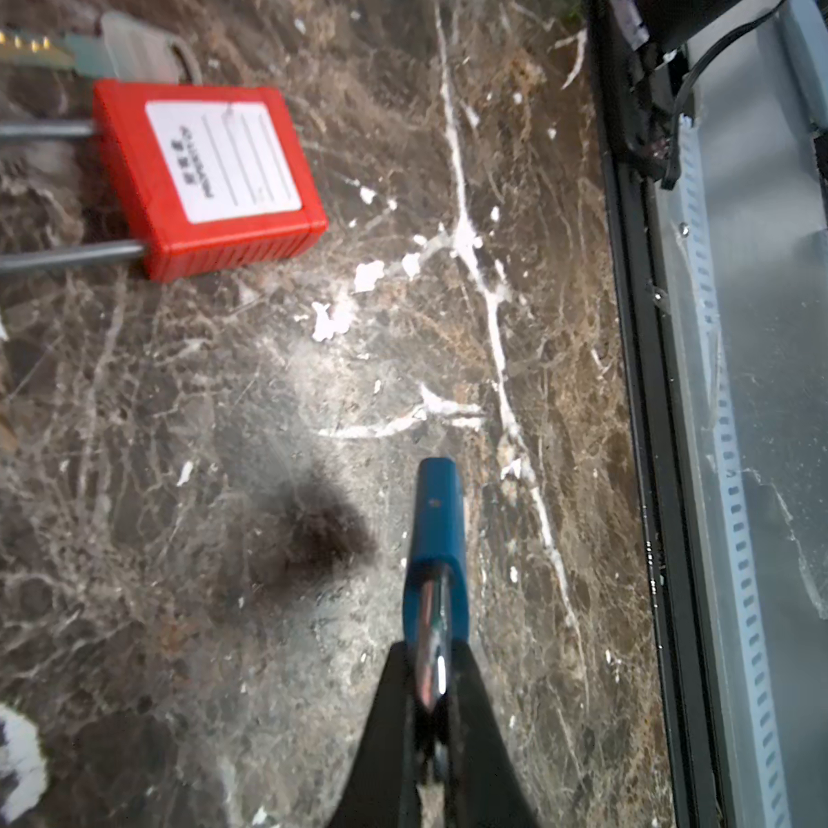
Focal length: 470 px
Q: Is the white label too wide to go between the gripper's fingers at their full opening of 0.06 m?
A: no
Q: For the key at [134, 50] to end up horizontally centred in the image, which way sideways does it need to move?
A: right
